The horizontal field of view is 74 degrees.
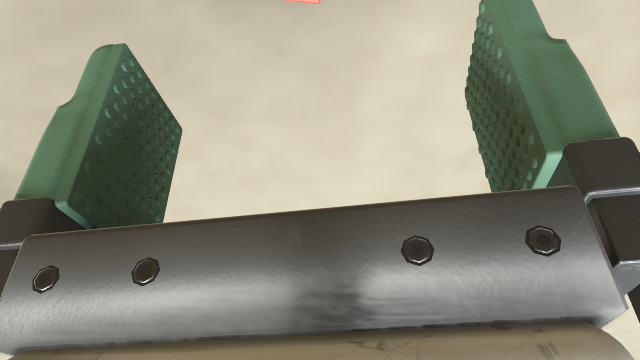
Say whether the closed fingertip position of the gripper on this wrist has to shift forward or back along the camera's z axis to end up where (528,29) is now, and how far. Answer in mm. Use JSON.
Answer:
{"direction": "back", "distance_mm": 33}

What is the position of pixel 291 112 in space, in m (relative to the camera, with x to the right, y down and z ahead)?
(-0.024, -0.056, 0.352)

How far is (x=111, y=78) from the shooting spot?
110 millimetres

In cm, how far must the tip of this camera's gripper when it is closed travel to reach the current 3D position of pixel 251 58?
19.0

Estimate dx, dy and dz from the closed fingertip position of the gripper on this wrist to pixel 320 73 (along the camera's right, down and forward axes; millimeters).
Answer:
(4, -47, 190)

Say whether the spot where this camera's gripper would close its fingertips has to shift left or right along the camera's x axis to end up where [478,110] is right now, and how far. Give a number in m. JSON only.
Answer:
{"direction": "right", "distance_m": 0.048}

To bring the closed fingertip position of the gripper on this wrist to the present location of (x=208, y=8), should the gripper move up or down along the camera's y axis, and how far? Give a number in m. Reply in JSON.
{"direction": "up", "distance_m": 0.076}

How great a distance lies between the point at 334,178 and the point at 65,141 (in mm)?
346

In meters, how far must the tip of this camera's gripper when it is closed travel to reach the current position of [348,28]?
0.173

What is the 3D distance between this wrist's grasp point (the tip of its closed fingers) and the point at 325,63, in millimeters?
189

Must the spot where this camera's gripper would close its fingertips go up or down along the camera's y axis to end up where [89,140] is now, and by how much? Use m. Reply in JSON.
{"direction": "down", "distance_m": 0.024}

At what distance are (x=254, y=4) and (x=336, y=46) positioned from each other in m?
0.062

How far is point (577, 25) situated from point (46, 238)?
325 millimetres

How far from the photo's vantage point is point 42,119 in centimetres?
35.4

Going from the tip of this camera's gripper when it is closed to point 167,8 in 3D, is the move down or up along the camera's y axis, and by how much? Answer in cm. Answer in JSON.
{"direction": "up", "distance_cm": 7.6}

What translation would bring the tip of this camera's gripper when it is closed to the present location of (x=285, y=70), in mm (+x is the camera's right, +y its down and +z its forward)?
(-22, -48, 187)

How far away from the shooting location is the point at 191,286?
0.217ft

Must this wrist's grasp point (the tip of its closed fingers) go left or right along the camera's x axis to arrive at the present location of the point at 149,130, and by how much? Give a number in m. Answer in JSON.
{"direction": "left", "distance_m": 0.046}

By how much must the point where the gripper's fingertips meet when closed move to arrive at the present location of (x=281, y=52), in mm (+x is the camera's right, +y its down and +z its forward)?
(-23, -57, 173)

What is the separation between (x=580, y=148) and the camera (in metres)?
0.074
